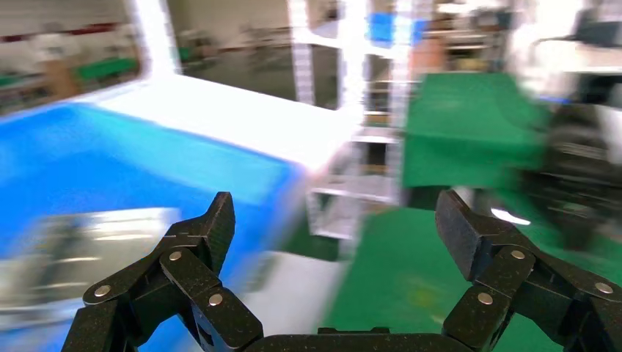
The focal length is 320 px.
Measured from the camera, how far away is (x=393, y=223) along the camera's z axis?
765mm

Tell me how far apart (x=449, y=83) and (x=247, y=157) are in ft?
5.94

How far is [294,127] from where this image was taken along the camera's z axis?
60.4 cm

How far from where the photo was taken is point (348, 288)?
0.60 meters

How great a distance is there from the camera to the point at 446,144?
1.28 m

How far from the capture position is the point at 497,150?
1232 mm

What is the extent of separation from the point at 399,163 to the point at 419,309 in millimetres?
890

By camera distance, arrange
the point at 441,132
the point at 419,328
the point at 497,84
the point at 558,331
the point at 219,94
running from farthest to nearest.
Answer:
the point at 497,84, the point at 441,132, the point at 219,94, the point at 419,328, the point at 558,331

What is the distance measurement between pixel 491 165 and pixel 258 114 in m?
1.04

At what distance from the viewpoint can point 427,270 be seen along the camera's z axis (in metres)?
0.63

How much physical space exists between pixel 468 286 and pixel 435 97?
127.2 centimetres

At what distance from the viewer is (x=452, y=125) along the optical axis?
52.67 inches

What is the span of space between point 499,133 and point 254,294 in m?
1.10

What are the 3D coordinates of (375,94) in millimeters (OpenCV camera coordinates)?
(391, -530, 1970)

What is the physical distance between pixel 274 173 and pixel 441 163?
1122 mm

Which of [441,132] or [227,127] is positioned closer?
[227,127]

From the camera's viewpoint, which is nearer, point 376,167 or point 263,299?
point 263,299

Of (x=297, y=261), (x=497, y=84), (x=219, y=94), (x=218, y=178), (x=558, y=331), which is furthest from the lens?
(x=497, y=84)

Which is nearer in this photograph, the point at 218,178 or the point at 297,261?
the point at 218,178

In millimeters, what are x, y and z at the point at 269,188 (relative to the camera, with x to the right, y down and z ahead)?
(-49, 9, 369)

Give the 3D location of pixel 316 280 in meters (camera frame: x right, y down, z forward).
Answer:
(0.012, 0.247, 0.784)

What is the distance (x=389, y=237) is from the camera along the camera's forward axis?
0.72 m

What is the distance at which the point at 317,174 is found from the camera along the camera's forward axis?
0.46 meters
